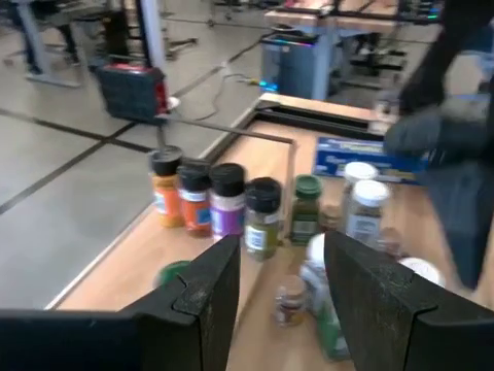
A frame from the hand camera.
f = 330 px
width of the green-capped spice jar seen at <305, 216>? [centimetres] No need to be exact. 4 cm
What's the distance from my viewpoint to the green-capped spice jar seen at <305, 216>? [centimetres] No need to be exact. Depth: 48 cm.
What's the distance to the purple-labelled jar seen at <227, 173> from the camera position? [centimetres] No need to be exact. About 40 cm from the camera.
